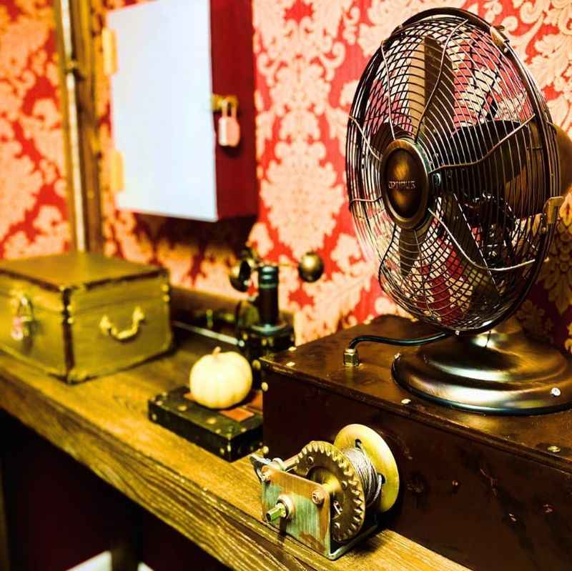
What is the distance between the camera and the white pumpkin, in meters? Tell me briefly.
About 1.43 m.
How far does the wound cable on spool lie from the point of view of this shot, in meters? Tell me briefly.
Close to 1.11 m.
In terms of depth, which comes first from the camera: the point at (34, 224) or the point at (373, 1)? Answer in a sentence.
The point at (373, 1) sits closer.
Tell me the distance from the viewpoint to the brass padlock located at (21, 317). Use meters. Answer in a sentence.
Its depth is about 1.72 m.
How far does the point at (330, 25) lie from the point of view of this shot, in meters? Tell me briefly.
Close to 1.53 m.
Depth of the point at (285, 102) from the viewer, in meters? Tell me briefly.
1.64 m, roughly.
